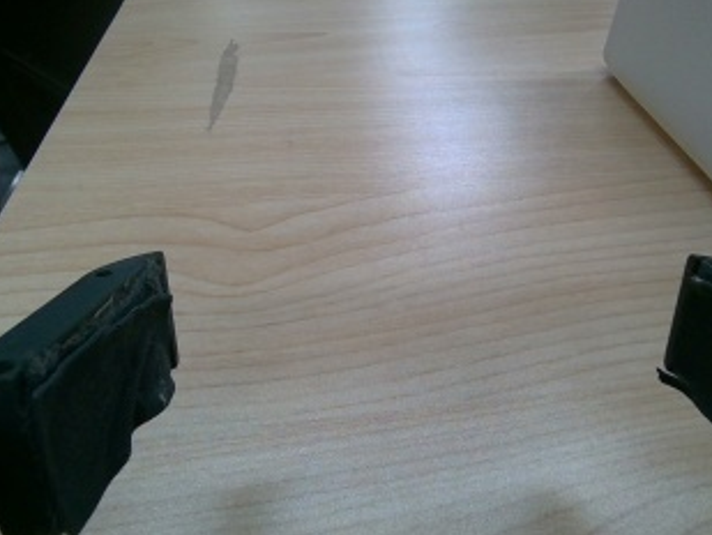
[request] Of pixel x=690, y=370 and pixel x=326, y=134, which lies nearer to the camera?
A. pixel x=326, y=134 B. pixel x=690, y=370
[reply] B.
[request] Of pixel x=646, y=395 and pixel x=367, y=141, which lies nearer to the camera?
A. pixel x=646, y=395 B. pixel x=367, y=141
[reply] A.
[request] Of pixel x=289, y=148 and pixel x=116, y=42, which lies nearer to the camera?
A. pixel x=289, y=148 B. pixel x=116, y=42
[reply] A.
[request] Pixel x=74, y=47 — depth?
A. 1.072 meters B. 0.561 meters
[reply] A.
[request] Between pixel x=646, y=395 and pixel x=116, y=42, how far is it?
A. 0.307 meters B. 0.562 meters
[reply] A.
